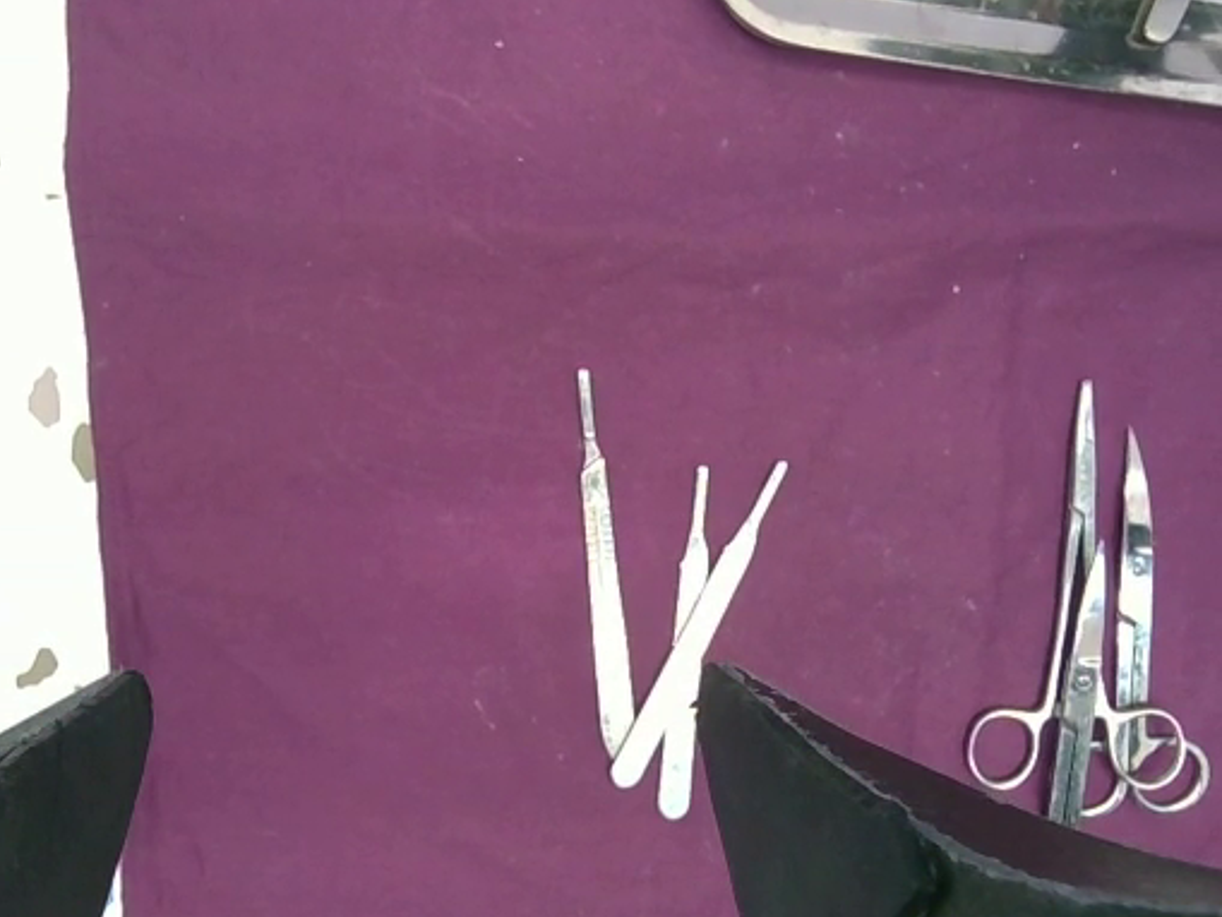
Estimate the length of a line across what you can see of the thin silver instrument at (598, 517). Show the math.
Physical size ≈ 13.1 cm
Opposite edges: (585, 370), (619, 748)
Apparent size = sqrt((619 - 585)^2 + (748 - 370)^2) = 380 px
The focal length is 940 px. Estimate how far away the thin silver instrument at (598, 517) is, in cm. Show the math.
Depth = focal length * physical size / apparent size = 940 * 13.1 / 380 = 32.4 cm
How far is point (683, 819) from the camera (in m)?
0.33
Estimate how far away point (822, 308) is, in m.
0.31
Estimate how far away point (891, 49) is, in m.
0.29
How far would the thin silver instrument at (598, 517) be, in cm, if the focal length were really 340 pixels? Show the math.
Depth = focal length * physical size / apparent size = 340 * 13.1 / 380 = 11.7 cm
